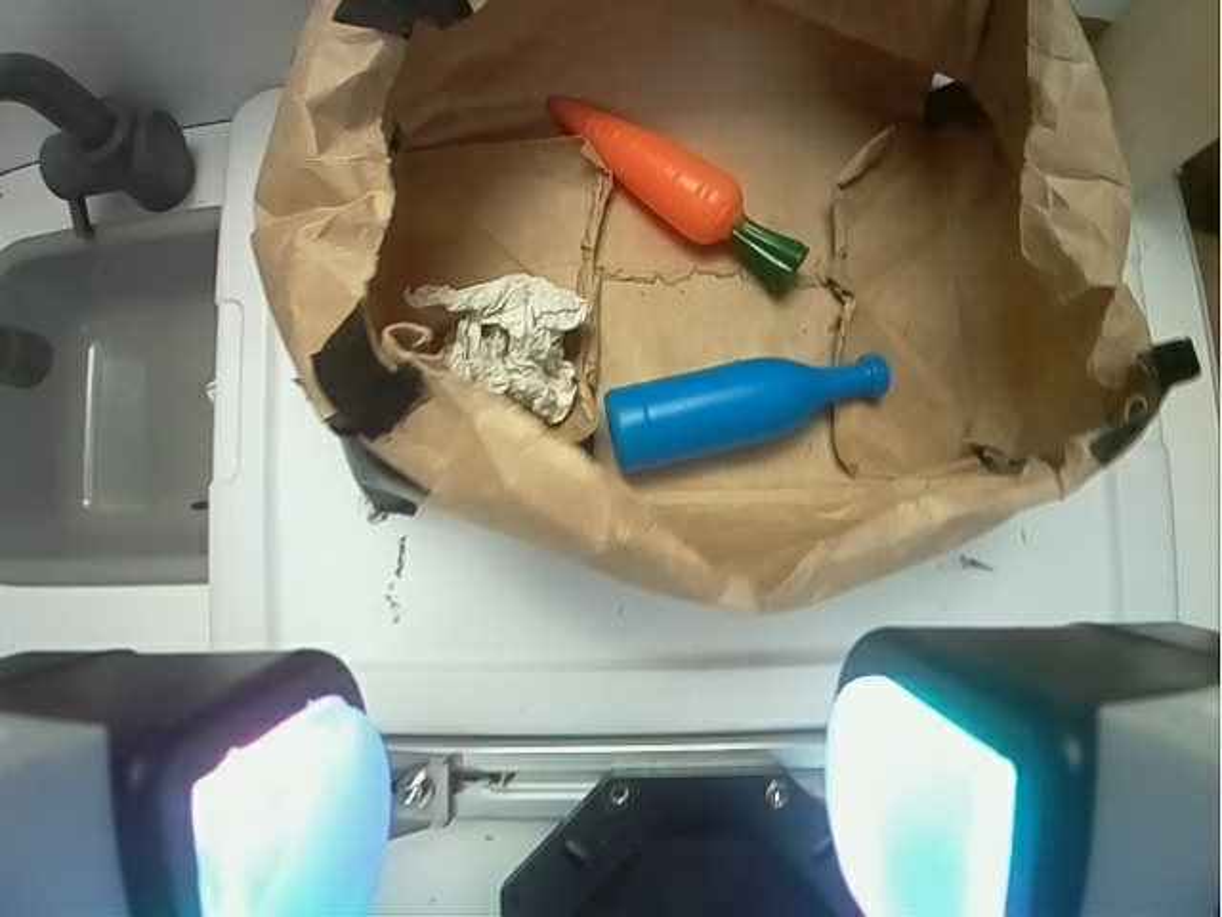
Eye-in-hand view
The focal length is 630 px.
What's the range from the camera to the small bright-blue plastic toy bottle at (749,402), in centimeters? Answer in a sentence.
The camera is separated from the small bright-blue plastic toy bottle at (749,402) by 23.8 cm.

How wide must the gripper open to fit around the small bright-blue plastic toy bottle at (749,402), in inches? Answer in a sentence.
The estimated width of the small bright-blue plastic toy bottle at (749,402) is 1.3 in.

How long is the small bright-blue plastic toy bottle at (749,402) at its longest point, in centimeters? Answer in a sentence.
Based on the photo, the length of the small bright-blue plastic toy bottle at (749,402) is estimated at 11.0 cm.

